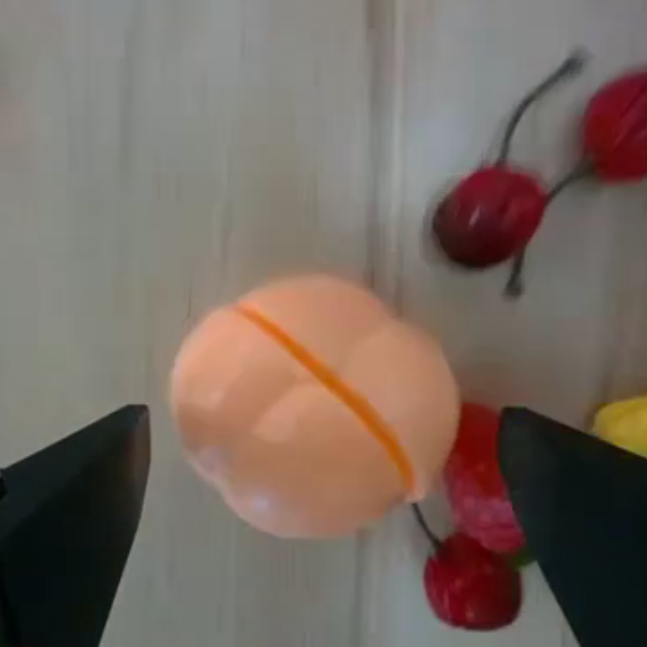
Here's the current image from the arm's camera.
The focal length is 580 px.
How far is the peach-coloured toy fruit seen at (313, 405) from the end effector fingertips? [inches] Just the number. 0.5
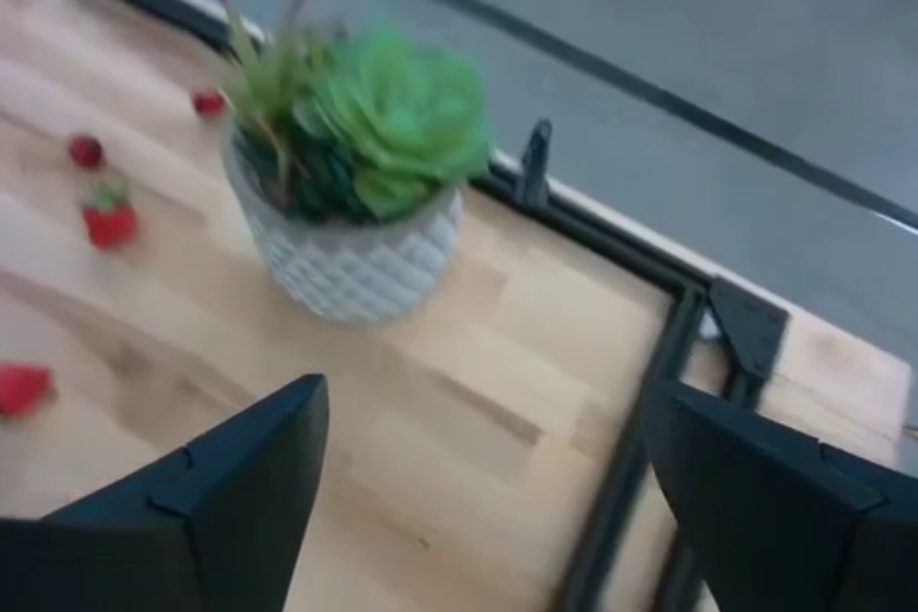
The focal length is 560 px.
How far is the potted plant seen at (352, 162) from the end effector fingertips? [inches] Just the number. 6.9
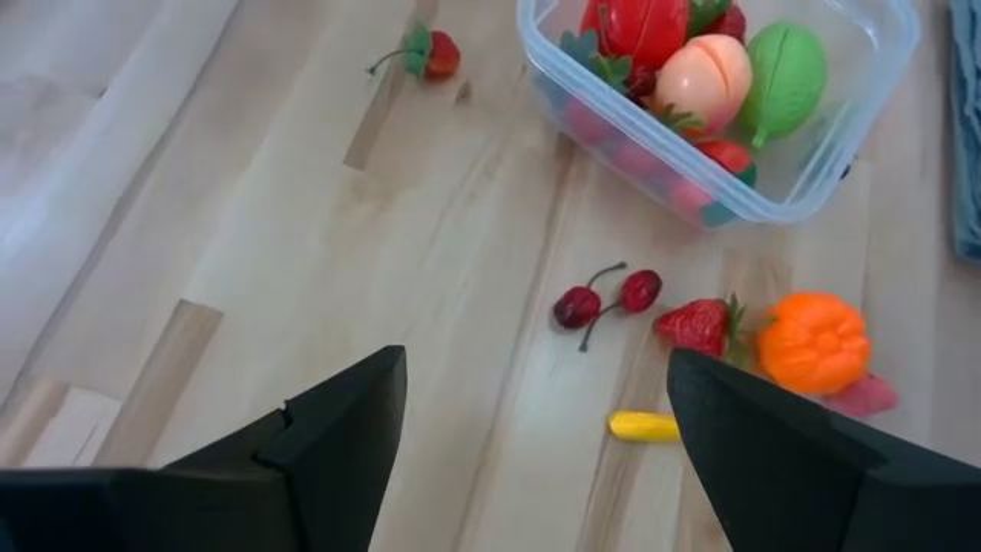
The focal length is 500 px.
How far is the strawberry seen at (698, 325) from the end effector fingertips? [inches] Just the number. 6.4
